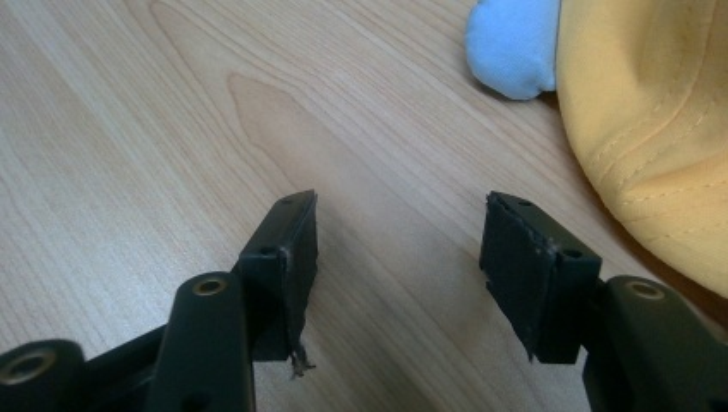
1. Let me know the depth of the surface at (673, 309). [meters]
Depth: 0.061 m.
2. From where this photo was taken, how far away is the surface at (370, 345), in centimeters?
The depth is 10.0 cm.
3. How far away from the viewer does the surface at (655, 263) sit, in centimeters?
The depth is 10.9 cm.
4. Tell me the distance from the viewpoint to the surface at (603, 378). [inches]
Looks like 2.4 in.
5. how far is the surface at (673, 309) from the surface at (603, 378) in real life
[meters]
Roughly 0.016 m in a straight line.
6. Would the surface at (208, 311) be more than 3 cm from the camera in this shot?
yes
